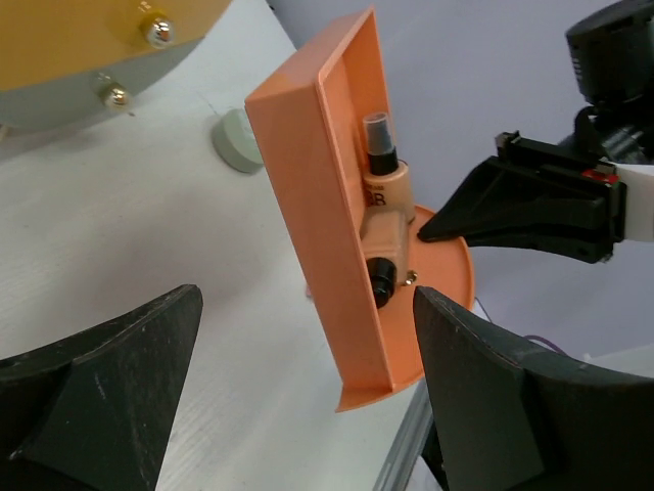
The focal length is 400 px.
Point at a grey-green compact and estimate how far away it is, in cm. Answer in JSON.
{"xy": [237, 139], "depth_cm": 46.6}
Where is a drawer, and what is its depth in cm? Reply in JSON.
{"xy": [318, 226], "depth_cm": 16.8}
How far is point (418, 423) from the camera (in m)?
0.54
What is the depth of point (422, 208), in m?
0.33
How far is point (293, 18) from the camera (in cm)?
74.8
